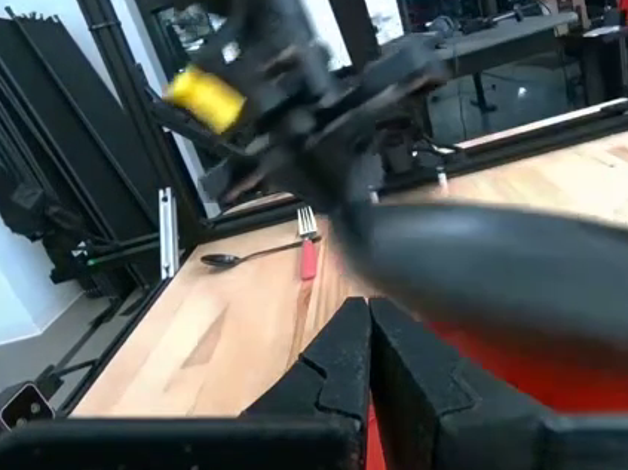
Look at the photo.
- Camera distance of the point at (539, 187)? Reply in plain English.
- The point at (539, 187) has a depth from the camera of 601 mm.
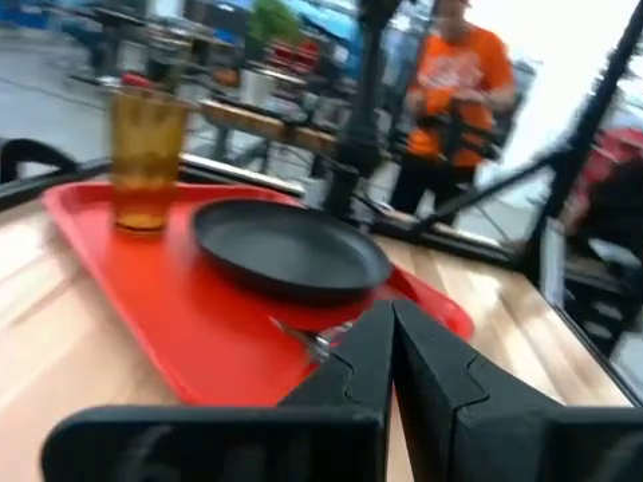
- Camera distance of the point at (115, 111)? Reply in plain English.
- The point at (115, 111) has a depth from the camera of 472 mm.
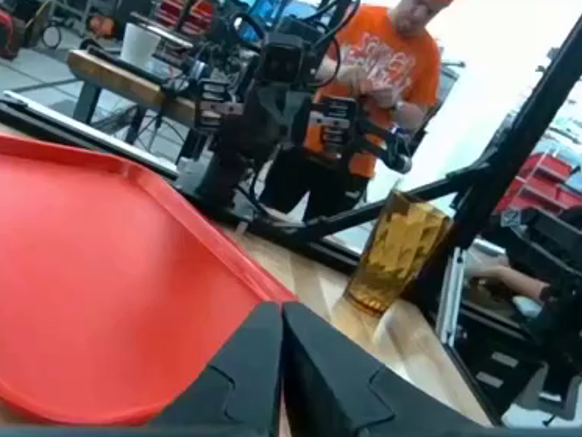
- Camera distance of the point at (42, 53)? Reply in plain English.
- The point at (42, 53) has a depth from the camera of 5192 mm.
